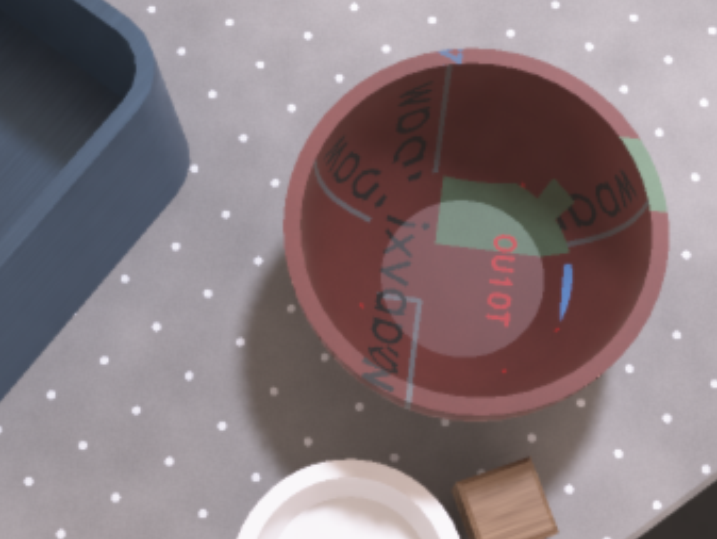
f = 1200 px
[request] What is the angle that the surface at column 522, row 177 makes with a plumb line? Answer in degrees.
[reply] 39 deg
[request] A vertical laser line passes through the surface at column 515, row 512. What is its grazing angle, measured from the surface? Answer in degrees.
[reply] 90 deg
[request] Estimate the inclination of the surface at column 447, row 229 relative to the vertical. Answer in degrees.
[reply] 90 deg
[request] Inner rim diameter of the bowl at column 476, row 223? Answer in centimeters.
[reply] 9.1 centimetres
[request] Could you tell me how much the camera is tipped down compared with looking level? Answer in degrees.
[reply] 73 deg
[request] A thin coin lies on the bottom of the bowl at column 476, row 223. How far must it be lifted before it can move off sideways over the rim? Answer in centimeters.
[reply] 5.0 centimetres
